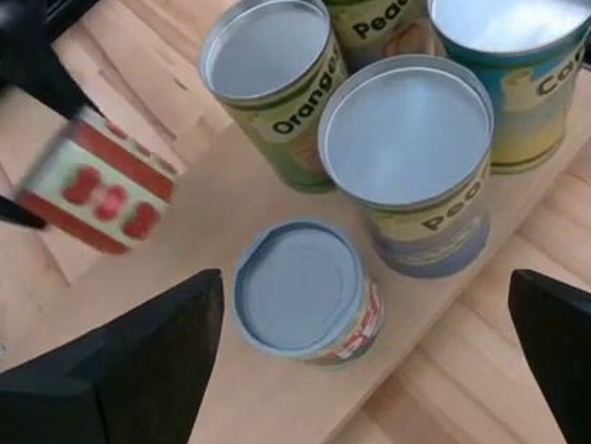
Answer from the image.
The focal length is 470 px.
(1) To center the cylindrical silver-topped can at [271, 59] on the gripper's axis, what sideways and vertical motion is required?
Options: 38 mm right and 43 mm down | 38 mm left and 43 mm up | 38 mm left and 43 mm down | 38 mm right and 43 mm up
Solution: 38 mm left and 43 mm up
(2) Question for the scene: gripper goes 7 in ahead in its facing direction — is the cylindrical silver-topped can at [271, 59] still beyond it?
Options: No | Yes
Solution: No
